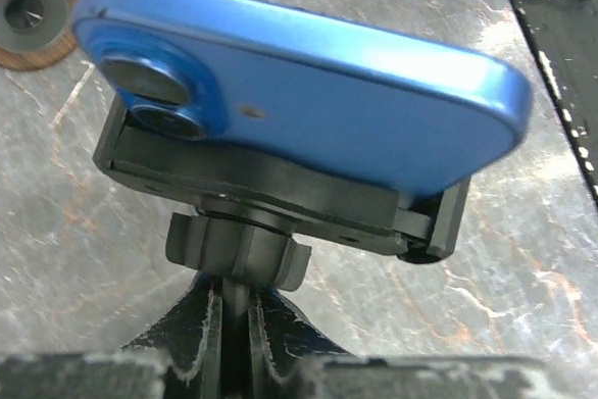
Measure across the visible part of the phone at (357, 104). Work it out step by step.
Real span ≈ 6.5 cm
Edges: (76, 38), (518, 143)
Span in the image = sqrt((518 - 76)^2 + (143 - 38)^2) = 454 px
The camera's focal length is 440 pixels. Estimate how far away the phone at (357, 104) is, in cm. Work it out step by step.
Depth = focal length * real span / span in the image = 440 * 6.5 / 454 = 6.3 cm
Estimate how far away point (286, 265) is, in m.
0.107
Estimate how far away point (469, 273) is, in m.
0.330
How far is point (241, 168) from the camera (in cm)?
9.1
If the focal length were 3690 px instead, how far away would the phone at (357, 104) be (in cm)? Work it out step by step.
Depth = focal length * real span / span in the image = 3690 * 6.5 / 454 = 52.8 cm
